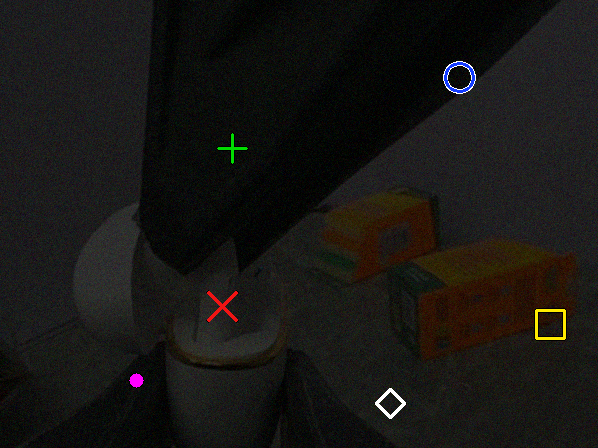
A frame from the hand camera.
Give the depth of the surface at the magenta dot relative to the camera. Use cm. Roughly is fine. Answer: 12 cm
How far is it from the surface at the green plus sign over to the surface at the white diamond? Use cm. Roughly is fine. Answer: 48 cm
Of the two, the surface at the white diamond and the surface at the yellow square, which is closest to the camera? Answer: the surface at the white diamond
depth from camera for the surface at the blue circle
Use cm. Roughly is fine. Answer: 13 cm
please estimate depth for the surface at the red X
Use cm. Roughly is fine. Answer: 11 cm
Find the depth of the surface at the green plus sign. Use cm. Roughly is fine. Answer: 10 cm
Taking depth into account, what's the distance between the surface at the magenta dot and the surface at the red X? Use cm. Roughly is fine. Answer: 2 cm
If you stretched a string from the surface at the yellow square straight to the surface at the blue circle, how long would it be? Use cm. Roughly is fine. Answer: 56 cm
